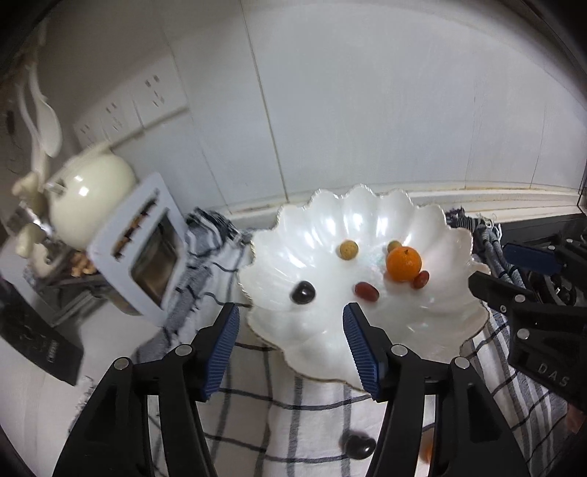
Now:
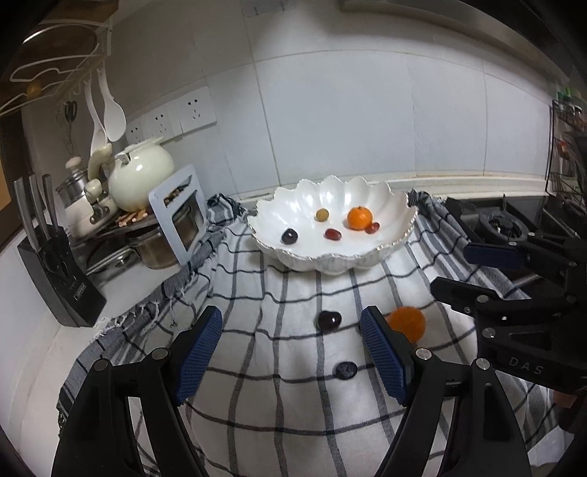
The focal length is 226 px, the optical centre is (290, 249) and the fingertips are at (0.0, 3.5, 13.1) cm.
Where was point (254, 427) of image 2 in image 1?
out of view
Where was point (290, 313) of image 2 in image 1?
[307, 425]
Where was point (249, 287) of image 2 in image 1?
[249, 374]
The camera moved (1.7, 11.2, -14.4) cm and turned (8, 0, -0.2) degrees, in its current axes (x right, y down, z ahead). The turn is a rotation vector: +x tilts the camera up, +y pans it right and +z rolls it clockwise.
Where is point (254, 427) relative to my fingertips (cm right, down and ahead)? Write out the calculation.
Same point in image 1: out of view, so can't triangulate
Estimated depth ~ 17.1 cm
Right of the camera ~ -3.6 cm
Down from the camera ~ 17.8 cm
From the fingertips = (right, down, depth) - fingertips = (-3.6, 17.8, 17.1) - (0.0, 3.5, 13.1) = (-3.6, 14.3, 4.0) cm
Between the fingers? no
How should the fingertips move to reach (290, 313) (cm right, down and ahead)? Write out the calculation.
Same point in image 1: (307, 425)
Lens distortion: too large to triangulate
Estimated depth ~ 29.0 cm
Right of the camera ~ -0.1 cm
Down from the camera ~ 8.4 cm
From the fingertips = (right, down, depth) - fingertips = (-0.1, 8.4, 29.0) - (0.0, 3.5, 13.1) = (-0.1, 4.9, 15.9) cm
Between the fingers? no
